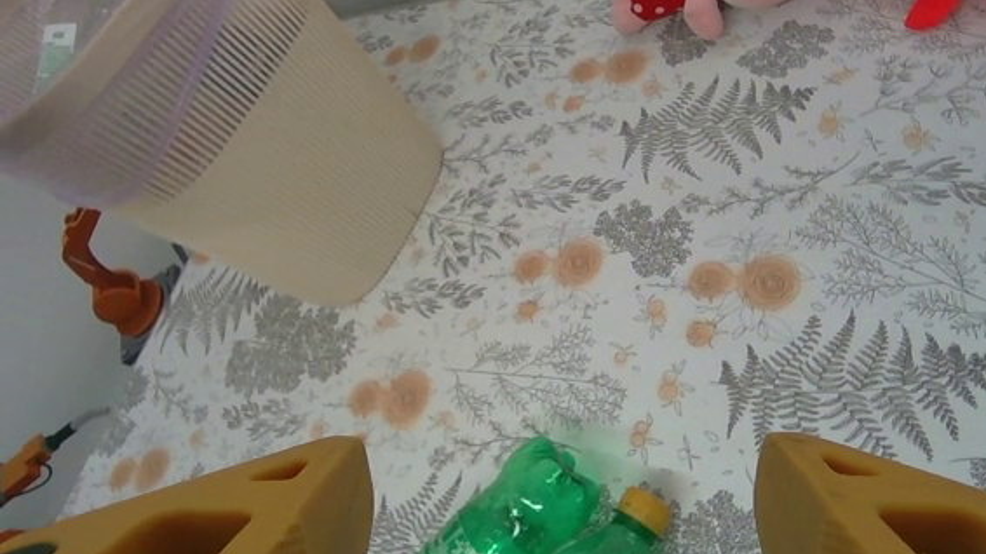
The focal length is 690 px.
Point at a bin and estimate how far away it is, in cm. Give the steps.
Location: (229, 136)
Edge pixels: (78, 206), (326, 5)
Size in the image = sqrt((326 - 78)^2 + (206 - 5)^2) = 319 px
Physical size: about 21.8 cm
Distance = focal length * physical size / size in the image = 690 * 21.8 / 319 = 47.2 cm
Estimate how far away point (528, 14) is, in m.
0.716
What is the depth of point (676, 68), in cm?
58.9
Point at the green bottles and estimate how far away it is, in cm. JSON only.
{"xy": [497, 544], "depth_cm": 39.4}
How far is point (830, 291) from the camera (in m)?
0.440
